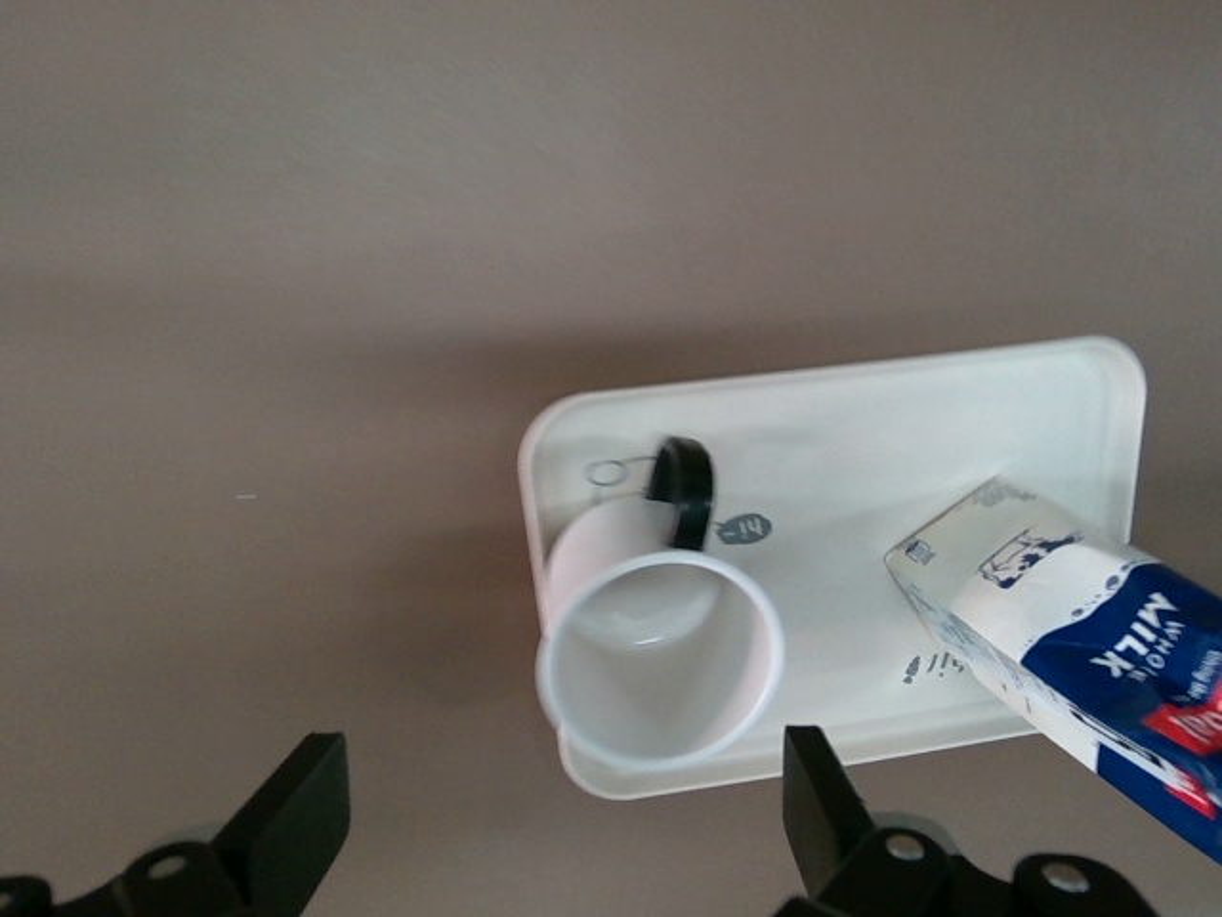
xyz of the cup relative to the camera, in centimeters, axes x right, y down, z forward.
Answer: (2.4, 9.3, 38.0)
